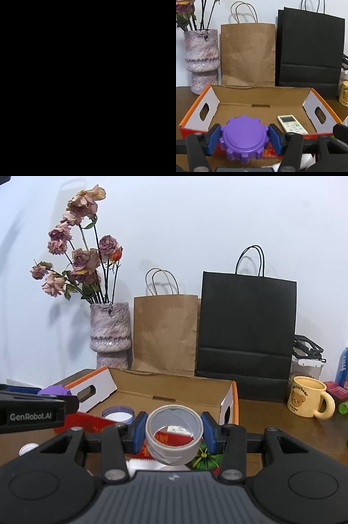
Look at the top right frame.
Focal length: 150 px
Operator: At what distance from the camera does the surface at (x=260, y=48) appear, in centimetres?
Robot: 53.2
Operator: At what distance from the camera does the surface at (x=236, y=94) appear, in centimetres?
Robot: 46.3
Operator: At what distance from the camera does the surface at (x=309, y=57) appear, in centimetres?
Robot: 51.2
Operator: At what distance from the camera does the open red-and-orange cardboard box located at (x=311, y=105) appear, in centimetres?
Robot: 43.5
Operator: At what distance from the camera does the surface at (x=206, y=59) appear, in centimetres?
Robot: 47.7
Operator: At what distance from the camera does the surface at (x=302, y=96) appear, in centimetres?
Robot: 47.6
